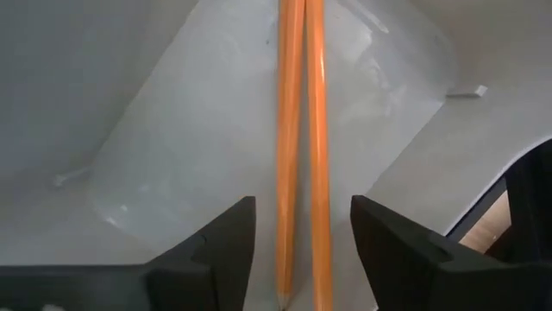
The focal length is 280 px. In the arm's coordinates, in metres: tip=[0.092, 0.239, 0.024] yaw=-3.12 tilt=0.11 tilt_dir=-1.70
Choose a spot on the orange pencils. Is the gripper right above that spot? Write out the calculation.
Orange pencils: pixel (290, 130)
Where the gripper would land: (296, 176)
Error right in the picture ≈ -0.004 m
Error up in the picture ≈ 0.023 m
Picture right, in the arm's axes = (cos(yaw), sin(yaw)) = (cos(-3.12), sin(-3.12)) = (-1.000, -0.022)
Picture up, in the arm's axes = (-sin(yaw), cos(yaw)) = (0.022, -1.000)
Move = error right × picture right + error up × picture up = -0.004 × (-1.000, -0.022) + 0.023 × (0.022, -1.000) = (0.005, -0.023) m
New position = tip + move = (0.092, 0.239) + (0.005, -0.023) = (0.097, 0.216) m
Distance to move = √(0.005² + (-0.023)²) = 0.024 m
Lined up (within 0.02 m)? 0.024 ≥ 0.02, so no
